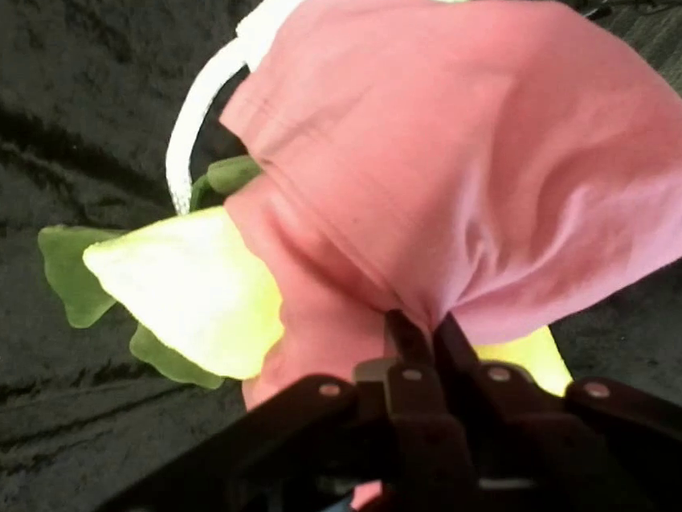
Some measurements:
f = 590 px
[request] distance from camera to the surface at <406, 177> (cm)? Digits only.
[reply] 16.8
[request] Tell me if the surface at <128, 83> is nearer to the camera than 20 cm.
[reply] No
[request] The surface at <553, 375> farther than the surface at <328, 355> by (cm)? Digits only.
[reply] 20.5
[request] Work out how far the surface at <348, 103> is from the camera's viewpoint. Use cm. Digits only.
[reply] 18.0
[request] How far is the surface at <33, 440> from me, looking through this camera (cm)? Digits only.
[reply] 39.6
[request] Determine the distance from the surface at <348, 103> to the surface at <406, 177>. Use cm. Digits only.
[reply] 3.2
